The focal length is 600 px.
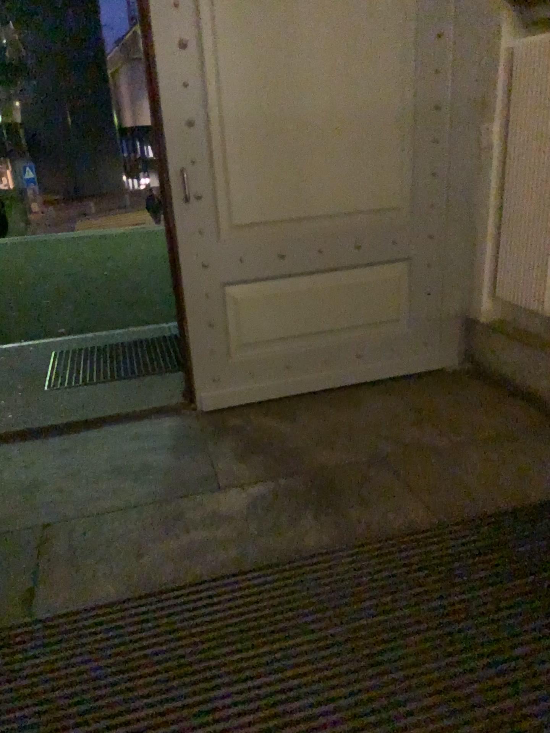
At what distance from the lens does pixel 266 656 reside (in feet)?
5.43

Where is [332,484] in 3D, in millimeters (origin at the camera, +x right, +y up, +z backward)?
(234, -501, -2406)

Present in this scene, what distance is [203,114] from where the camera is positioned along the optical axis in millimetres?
2627

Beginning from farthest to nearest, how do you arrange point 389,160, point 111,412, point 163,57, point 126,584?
point 111,412, point 389,160, point 163,57, point 126,584

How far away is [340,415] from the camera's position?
2.95 meters

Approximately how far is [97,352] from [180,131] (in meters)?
1.78

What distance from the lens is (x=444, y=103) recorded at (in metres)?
2.88

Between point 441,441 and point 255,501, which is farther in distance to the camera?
point 441,441

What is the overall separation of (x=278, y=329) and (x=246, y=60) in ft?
4.07

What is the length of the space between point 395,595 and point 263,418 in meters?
1.29

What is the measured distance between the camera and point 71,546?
6.95 feet

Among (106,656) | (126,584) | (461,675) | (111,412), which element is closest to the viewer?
(461,675)

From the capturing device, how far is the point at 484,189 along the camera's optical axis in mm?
3039

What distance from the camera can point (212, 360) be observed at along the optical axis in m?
3.02

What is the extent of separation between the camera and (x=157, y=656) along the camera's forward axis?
1.67 metres

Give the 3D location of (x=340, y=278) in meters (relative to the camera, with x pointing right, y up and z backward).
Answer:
(0.34, 0.41, -3.06)

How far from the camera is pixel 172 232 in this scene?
278cm

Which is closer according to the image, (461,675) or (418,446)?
(461,675)

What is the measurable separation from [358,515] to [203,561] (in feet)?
1.92

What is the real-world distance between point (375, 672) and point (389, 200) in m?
2.16

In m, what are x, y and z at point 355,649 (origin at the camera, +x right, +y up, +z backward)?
(0.22, -0.80, -1.66)

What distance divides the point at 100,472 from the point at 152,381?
94 cm

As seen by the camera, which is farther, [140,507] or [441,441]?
[441,441]
